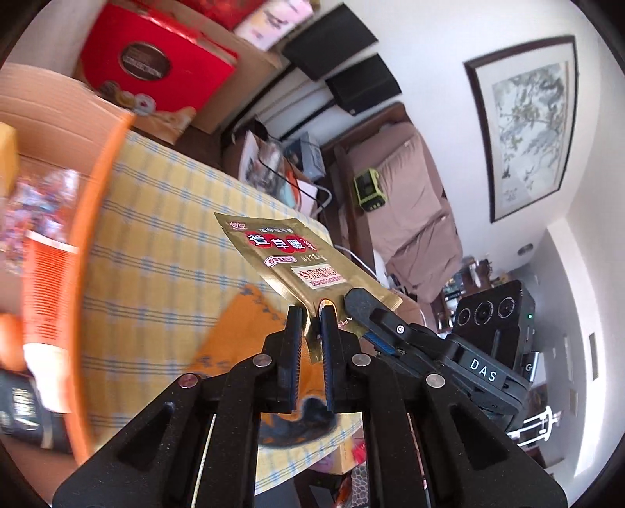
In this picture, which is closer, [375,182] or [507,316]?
[507,316]

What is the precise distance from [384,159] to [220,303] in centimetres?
88.7

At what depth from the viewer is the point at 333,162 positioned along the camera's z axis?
94.7 cm

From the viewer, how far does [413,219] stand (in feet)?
3.692

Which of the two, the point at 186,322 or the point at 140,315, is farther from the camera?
the point at 186,322

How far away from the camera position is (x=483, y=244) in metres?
2.254

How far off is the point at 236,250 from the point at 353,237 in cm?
46.3

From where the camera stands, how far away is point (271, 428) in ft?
0.674

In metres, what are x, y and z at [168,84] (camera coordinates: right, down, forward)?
(-0.267, -0.314, 0.312)

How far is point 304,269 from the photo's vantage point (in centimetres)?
15.2

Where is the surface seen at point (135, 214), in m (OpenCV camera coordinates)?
(-0.171, -0.037, 0.187)

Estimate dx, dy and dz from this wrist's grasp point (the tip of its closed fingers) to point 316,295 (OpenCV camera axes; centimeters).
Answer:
(0.3, -1.0, 0.4)

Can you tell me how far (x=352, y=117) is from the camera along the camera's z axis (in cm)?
94.1

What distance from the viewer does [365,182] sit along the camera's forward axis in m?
0.804

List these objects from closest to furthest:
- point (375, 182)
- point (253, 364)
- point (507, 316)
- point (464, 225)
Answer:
point (253, 364), point (507, 316), point (375, 182), point (464, 225)

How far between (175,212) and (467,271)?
314.0 cm

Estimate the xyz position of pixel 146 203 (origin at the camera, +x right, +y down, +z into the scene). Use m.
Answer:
(-0.168, -0.049, 0.201)

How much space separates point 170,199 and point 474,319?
1.061 feet

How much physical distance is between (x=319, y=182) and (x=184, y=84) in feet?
2.122

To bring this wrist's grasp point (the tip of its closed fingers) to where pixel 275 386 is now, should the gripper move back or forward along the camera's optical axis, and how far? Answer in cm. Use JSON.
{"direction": "back", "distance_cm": 6.0}

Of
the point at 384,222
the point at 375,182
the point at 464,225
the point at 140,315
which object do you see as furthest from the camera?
the point at 464,225

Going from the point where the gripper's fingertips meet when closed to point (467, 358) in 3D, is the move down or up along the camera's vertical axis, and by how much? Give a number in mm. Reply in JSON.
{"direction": "down", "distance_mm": 21}

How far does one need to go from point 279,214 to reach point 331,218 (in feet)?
1.430

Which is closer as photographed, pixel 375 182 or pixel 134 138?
pixel 134 138

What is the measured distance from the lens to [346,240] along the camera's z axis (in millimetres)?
719

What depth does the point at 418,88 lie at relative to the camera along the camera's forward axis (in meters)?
0.805

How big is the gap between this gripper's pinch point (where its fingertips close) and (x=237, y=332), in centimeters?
12.2
